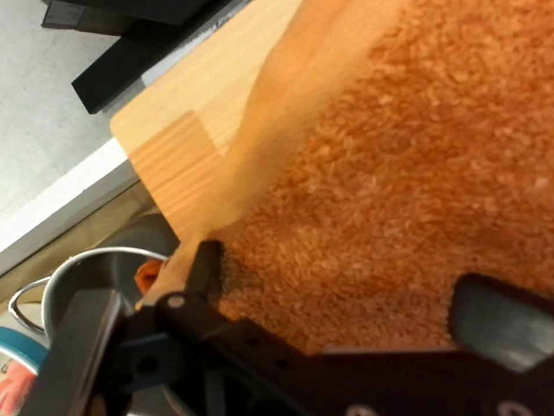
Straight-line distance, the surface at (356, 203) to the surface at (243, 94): 2 in.
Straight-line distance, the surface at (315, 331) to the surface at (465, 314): 2 in.
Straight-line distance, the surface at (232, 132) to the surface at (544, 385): 4 in.
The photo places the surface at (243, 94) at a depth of 6 in.
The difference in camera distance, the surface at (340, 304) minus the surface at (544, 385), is 2 in.
